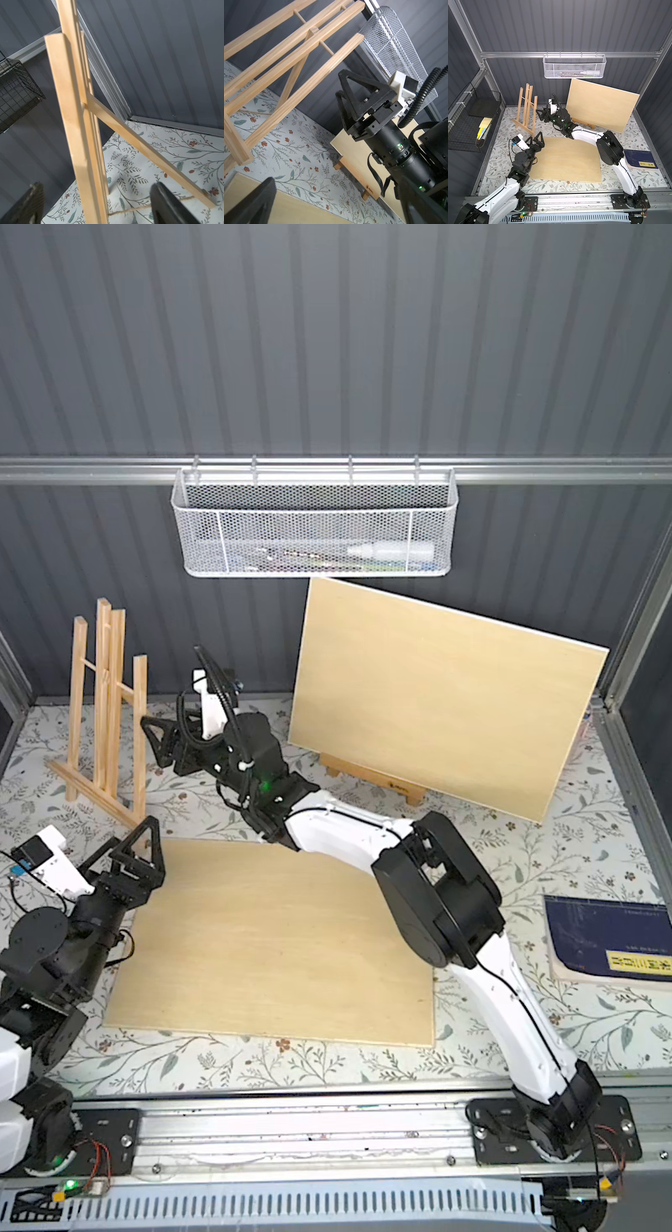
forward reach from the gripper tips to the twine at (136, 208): 12.3 centimetres
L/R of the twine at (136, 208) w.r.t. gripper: Right
